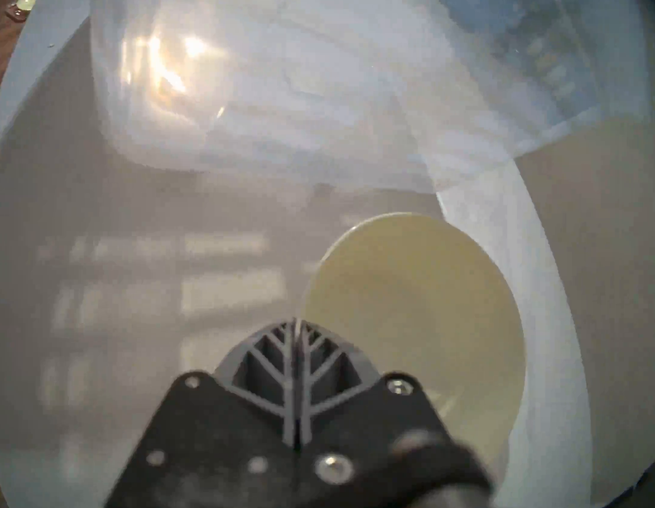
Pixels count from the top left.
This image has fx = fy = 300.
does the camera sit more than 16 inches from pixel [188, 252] No
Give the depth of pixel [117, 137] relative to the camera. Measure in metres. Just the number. 0.133
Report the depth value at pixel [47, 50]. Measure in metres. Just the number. 0.138
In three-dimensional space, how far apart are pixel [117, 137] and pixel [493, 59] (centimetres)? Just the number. 19.6
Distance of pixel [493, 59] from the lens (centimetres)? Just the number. 12.9
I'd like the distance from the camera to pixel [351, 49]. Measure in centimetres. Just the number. 11.1
